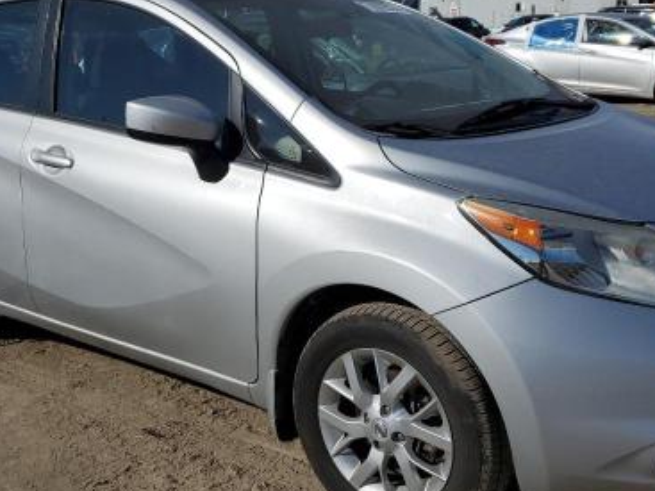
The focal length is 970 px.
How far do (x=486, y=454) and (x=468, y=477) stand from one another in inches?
3.6

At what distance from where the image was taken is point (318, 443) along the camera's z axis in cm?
299

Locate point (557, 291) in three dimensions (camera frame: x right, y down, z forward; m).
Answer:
(0.59, 0.12, 2.49)

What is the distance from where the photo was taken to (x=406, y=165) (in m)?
2.81

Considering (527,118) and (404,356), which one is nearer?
(404,356)

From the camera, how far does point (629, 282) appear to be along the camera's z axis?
2.52 m

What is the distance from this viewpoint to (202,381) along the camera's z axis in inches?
132

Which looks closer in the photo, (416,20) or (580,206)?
(580,206)

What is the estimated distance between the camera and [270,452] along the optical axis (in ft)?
11.4

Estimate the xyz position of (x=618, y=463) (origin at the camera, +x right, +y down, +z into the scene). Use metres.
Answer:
(0.76, 0.57, 2.51)

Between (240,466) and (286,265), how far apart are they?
0.86 m

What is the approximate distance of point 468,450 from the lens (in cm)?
261

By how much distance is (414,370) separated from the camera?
2.68m

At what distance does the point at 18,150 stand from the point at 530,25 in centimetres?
1256

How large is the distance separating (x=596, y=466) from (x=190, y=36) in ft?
6.37

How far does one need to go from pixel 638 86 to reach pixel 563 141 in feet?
36.6

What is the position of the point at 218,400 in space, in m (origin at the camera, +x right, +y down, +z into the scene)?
(-0.44, 0.63, 3.94)

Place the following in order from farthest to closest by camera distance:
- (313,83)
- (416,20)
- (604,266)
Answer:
1. (416,20)
2. (313,83)
3. (604,266)

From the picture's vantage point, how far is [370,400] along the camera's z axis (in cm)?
283

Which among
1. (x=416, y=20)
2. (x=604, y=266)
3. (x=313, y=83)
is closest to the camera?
(x=604, y=266)

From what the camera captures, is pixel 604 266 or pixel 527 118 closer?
pixel 604 266

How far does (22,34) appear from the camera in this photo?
4014 millimetres

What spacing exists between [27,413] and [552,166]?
2.31 metres
